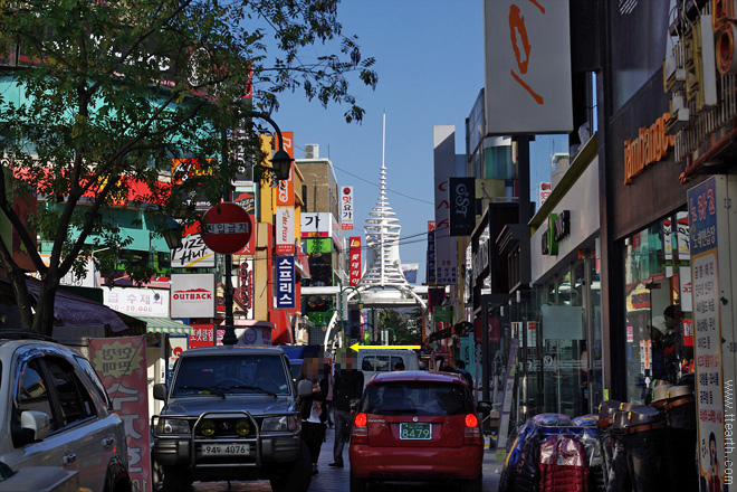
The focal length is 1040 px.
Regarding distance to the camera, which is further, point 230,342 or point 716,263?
point 230,342

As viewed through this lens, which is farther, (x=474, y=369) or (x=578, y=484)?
(x=474, y=369)

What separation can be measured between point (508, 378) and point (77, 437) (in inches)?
560

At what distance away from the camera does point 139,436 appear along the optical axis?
11.0 metres

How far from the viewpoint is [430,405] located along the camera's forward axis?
12.7 metres

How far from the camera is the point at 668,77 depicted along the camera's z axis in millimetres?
8664

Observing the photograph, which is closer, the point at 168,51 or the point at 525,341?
the point at 168,51

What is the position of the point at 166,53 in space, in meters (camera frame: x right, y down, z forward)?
(-2.76, -2.64, 14.30)

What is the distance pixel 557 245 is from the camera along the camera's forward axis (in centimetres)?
2030

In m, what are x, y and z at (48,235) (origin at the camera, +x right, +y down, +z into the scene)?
(-4.82, -0.16, 15.72)

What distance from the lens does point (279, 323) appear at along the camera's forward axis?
7038 cm

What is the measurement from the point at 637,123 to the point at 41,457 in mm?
9172

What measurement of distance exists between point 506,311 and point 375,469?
532 inches

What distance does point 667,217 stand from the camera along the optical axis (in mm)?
11672

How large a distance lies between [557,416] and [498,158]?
33450mm

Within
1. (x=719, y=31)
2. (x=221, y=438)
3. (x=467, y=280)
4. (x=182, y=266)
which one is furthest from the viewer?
(x=467, y=280)

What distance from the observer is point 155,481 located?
524 inches

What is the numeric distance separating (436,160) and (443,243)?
4.92m

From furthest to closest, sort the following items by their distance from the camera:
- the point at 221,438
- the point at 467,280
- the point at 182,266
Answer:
the point at 467,280, the point at 182,266, the point at 221,438

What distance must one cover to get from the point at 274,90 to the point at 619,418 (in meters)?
7.77

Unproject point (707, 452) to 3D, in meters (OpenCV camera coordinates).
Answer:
(2.58, 1.57, 7.93)

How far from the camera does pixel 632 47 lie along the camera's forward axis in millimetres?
13336

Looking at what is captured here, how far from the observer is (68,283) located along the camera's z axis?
32562 mm
